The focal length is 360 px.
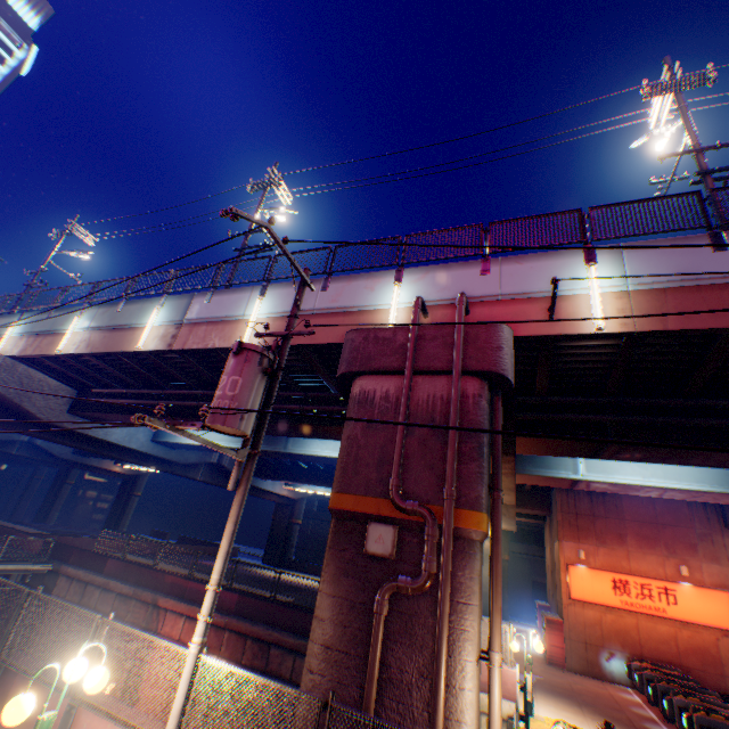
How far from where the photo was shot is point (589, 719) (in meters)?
12.0

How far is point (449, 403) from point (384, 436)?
1.61m

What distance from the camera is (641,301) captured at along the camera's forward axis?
8.29 metres

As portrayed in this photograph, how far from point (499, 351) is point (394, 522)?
428 cm

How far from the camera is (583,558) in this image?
19562 millimetres

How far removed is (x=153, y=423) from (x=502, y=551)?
35128 mm

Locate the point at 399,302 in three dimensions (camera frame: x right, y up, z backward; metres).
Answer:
(1.02, 1.81, -10.66)

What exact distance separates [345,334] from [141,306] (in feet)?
34.0

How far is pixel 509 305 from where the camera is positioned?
940 cm

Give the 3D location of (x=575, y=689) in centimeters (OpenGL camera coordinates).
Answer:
(864, -1330, -1491)

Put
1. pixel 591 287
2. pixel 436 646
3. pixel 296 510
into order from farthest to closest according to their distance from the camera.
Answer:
pixel 296 510, pixel 591 287, pixel 436 646

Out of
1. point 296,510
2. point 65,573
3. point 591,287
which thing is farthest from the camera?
point 296,510

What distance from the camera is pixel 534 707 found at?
12148 mm

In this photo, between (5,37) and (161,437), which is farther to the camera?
(5,37)

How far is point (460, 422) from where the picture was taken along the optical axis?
25.2 feet

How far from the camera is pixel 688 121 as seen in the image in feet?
35.4

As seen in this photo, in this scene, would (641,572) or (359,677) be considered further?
(641,572)

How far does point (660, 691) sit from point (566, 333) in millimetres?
15236

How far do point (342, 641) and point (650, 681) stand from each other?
605 inches

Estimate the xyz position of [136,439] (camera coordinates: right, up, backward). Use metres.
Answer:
(-14.36, -4.69, -22.92)

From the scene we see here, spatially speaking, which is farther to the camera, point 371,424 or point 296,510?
point 296,510

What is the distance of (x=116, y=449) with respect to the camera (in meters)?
23.2

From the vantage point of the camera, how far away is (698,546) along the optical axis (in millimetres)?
18250
